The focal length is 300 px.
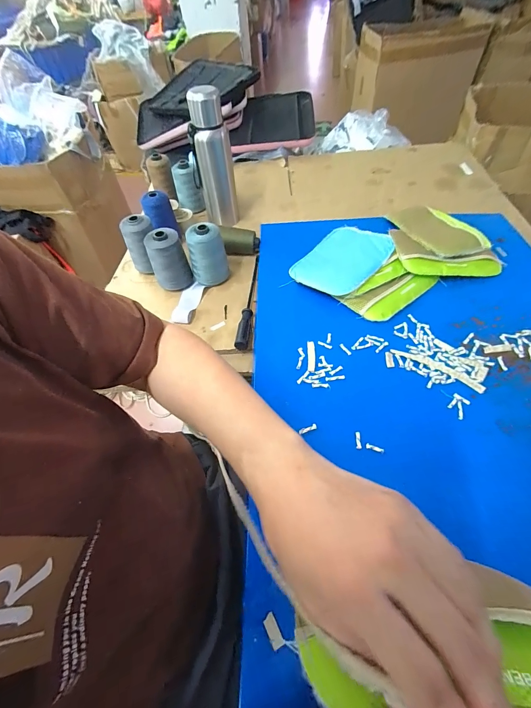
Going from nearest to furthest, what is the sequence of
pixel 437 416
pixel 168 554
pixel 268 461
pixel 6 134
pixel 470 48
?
pixel 268 461 → pixel 168 554 → pixel 437 416 → pixel 6 134 → pixel 470 48

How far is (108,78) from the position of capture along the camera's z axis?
6.738 feet

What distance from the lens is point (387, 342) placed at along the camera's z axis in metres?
0.493

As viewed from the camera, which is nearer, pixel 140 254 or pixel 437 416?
pixel 437 416

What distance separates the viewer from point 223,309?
0.600 metres

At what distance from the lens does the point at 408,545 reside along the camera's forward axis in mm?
145

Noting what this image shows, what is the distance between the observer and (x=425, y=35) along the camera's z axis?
1.715 m

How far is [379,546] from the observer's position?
0.487 feet

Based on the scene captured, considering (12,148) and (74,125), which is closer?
(12,148)

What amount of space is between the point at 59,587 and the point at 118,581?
0.060 metres

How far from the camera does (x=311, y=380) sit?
0.462m

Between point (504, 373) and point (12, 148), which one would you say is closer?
point (504, 373)

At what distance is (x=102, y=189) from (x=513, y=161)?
1757 mm

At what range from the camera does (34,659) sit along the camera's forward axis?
191 mm

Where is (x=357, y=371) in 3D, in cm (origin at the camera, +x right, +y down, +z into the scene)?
(14.4, 2.7, 46.6)

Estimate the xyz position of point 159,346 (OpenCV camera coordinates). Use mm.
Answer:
(-109, -8, 307)

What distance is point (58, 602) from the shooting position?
21.2 cm

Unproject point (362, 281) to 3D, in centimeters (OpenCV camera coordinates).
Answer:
(17.7, -13.3, 54.7)

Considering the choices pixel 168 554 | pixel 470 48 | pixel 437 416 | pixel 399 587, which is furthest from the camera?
pixel 470 48

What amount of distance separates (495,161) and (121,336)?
144.5 centimetres

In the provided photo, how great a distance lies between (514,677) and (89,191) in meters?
1.765

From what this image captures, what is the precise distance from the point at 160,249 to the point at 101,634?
51.9 cm

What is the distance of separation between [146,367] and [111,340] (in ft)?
0.155
